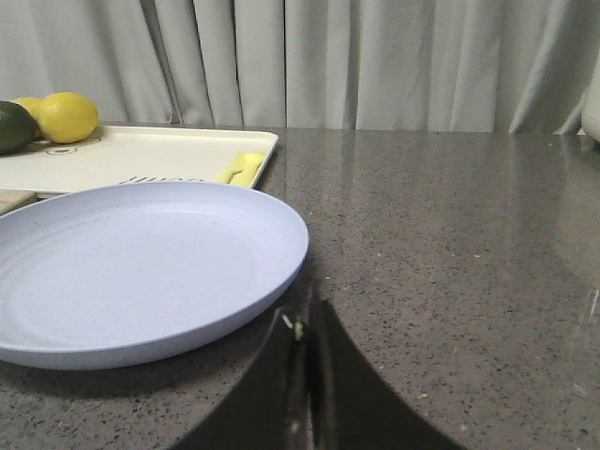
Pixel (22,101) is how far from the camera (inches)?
Its depth is about 23.9 in.
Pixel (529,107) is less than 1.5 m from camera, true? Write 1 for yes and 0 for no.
1
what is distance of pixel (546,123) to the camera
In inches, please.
Looks like 28.2 in.
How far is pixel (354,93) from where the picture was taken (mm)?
It's 737 mm away.
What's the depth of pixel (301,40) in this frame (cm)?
It's about 70.7 cm away.
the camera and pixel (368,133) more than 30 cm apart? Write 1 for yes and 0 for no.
1
